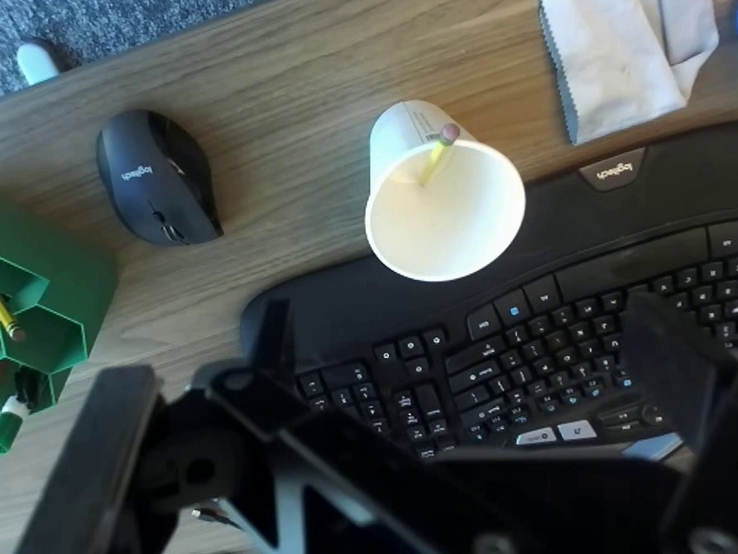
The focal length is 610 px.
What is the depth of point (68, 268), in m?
0.415
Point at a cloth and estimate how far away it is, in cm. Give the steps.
Location: (626, 18)
Edges: (550, 54), (715, 25)
Apparent size = sqrt((715 - 550)**2 + (54 - 25)**2) = 168 px
Actual size ~ 10.8 cm
Distance from the camera = focal length * actual size / apparent size = 610 * 10.8 / 168 = 39.2 cm
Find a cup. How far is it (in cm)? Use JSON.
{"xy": [442, 225], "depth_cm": 36.7}
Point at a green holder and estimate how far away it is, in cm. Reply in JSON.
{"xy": [16, 254], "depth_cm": 39.0}
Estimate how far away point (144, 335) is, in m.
0.493
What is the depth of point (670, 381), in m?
0.140
